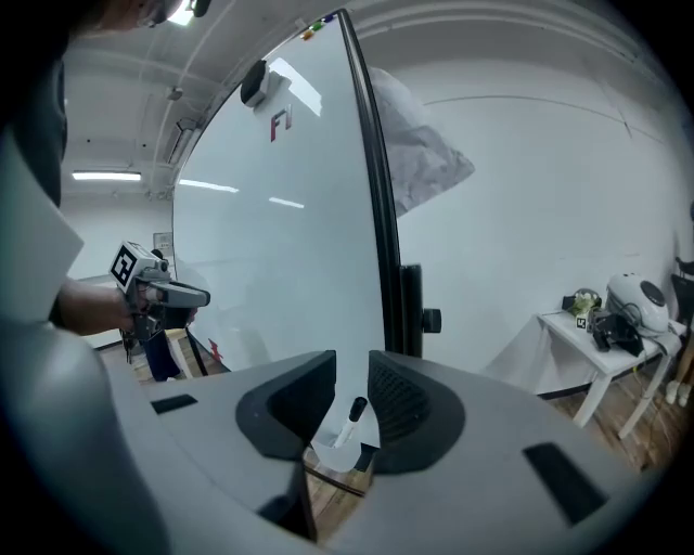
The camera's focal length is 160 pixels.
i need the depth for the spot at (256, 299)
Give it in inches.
11.1
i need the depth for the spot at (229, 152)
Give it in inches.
10.9
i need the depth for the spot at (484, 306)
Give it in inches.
6.7
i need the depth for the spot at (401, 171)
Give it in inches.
6.5
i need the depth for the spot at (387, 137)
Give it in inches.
6.2
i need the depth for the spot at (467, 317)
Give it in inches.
7.1
